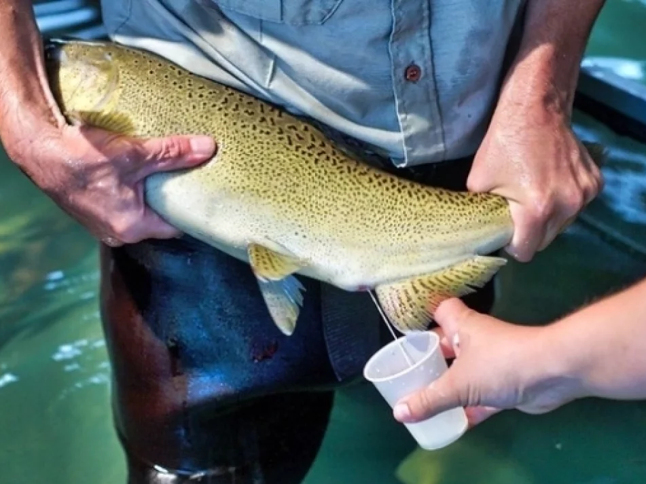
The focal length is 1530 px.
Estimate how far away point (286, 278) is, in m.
1.360
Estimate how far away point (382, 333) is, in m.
1.503
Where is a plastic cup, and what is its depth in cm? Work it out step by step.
Position in the image: (414, 379)
Edges: (392, 341), (447, 444)
Apparent span = sqrt((447 - 392)^2 + (444 - 341)^2) = 117 px
True span: about 10.0 cm
Depth = focal length * true span / apparent span = 1530 * 10.0 / 117 = 130.8 cm
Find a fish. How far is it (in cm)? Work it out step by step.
Position in the image: (285, 189)
Edges: (49, 67), (481, 287)
Apparent span = sqrt((481 - 49)^2 + (287 - 67)^2) = 485 px
True span: about 42.6 cm
Depth = focal length * true span / apparent span = 1530 * 42.6 / 485 = 134.4 cm
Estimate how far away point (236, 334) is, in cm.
145.4
